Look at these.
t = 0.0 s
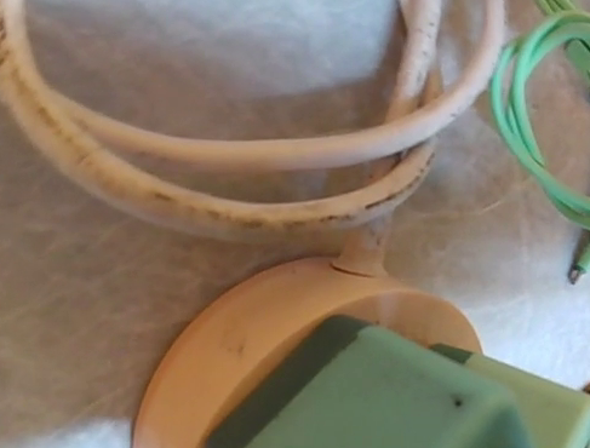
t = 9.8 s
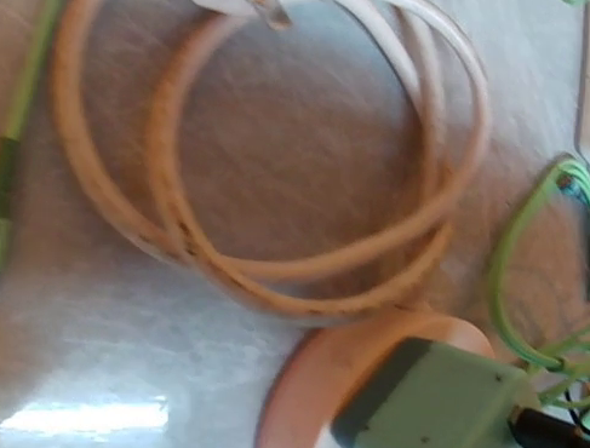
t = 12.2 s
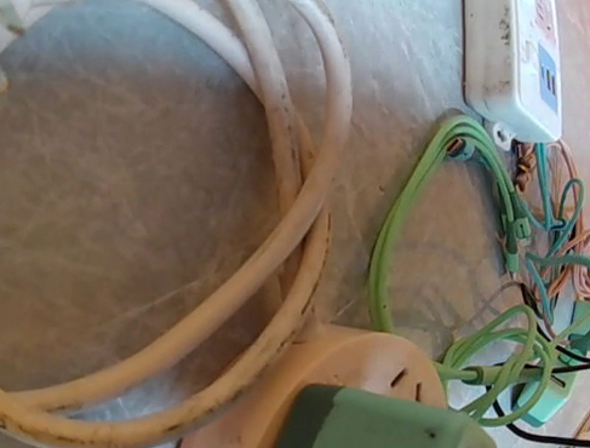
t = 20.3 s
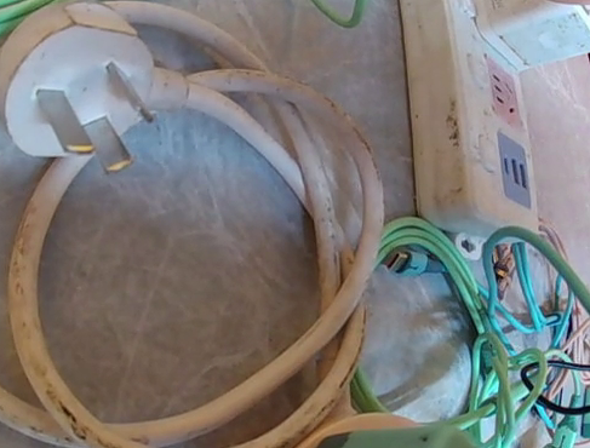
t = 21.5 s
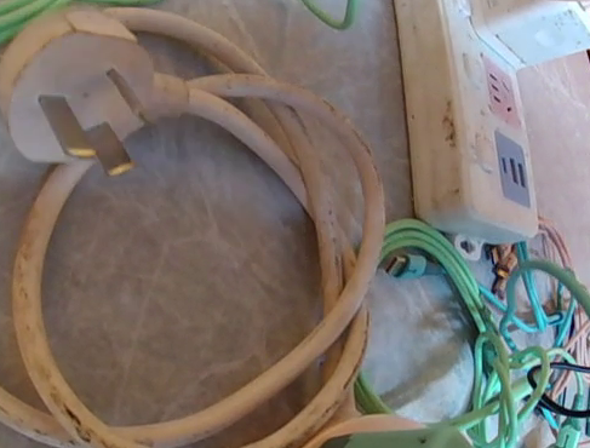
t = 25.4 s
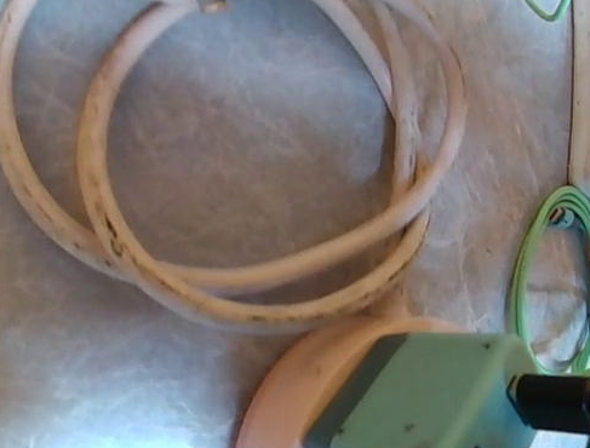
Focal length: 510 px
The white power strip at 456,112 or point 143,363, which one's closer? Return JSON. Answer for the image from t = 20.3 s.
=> {"value": "point 143,363"}
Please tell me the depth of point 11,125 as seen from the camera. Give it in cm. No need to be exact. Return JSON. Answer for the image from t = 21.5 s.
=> {"value_cm": 9}
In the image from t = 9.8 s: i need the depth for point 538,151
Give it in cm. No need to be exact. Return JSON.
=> {"value_cm": 24}
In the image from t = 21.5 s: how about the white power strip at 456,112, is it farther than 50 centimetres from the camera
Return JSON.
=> {"value": false}
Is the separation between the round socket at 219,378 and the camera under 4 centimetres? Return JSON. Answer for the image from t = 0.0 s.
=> {"value": false}
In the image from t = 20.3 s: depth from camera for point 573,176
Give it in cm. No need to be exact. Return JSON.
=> {"value_cm": 41}
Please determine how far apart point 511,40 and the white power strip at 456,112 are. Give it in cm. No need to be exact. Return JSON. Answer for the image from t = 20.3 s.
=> {"value_cm": 7}
